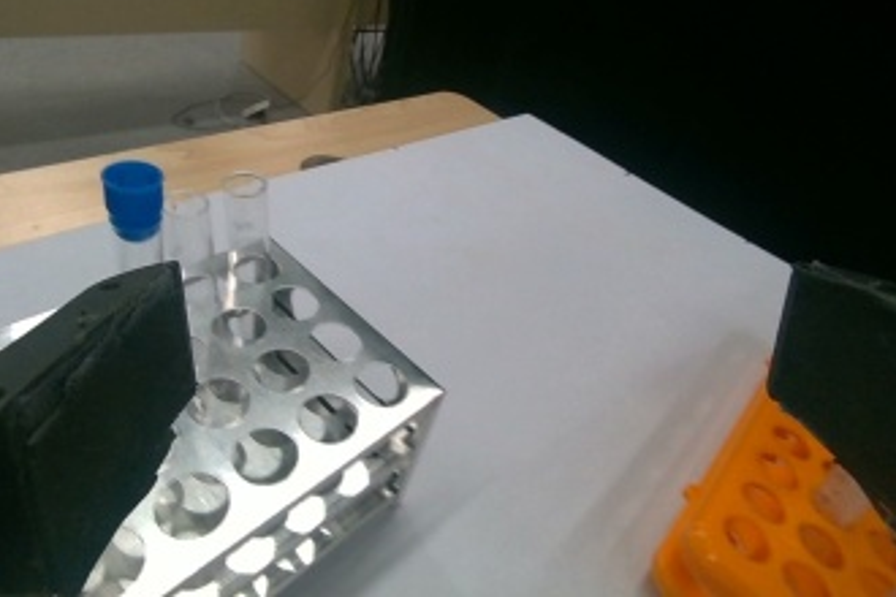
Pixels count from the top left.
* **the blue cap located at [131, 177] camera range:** 16.5 cm
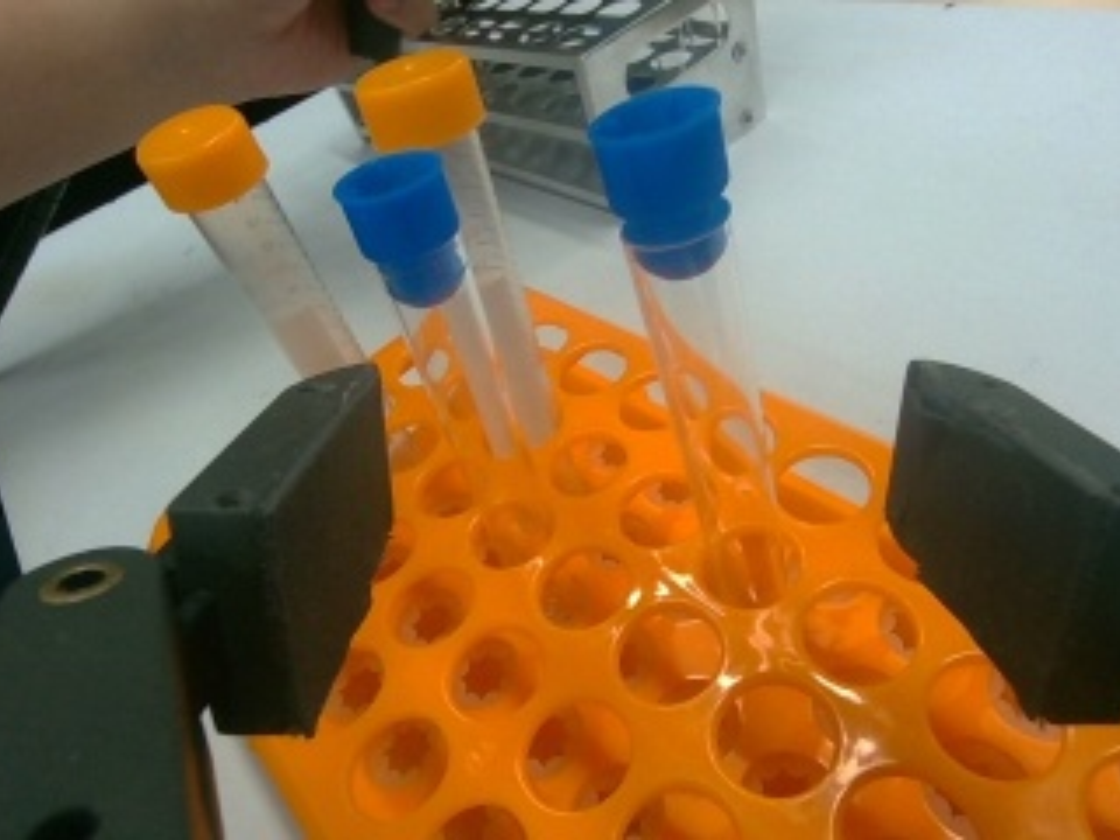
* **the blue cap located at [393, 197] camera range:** 10.4 cm
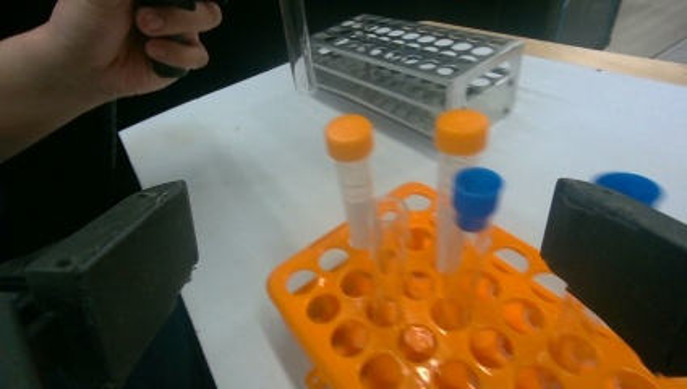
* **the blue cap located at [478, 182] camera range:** 11.9 cm
